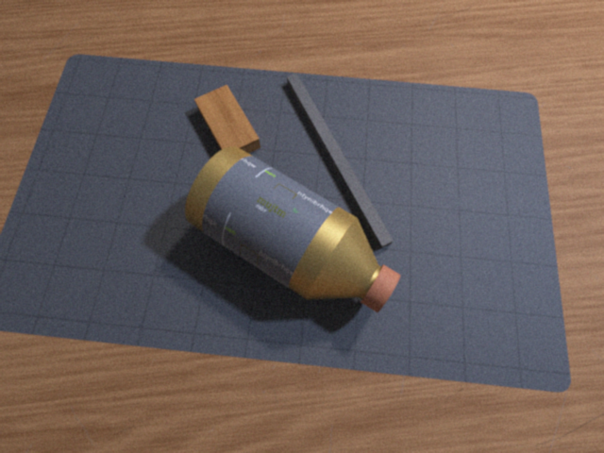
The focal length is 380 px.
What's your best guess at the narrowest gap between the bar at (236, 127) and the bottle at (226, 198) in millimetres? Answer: 19 mm
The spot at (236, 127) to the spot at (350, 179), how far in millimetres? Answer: 106 mm
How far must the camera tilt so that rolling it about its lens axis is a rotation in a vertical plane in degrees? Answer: 71 deg
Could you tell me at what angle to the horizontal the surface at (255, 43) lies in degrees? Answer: 0 deg
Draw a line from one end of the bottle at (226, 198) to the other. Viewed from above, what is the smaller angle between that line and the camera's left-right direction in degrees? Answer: 33 deg
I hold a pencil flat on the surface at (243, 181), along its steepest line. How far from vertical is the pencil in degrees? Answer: 82 deg
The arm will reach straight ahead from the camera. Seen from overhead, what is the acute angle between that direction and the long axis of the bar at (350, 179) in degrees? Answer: 26 deg
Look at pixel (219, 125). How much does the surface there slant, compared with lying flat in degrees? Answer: 0 deg
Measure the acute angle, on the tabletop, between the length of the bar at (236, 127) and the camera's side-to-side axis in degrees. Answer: 61 deg
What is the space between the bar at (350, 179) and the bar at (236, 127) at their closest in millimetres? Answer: 49 mm
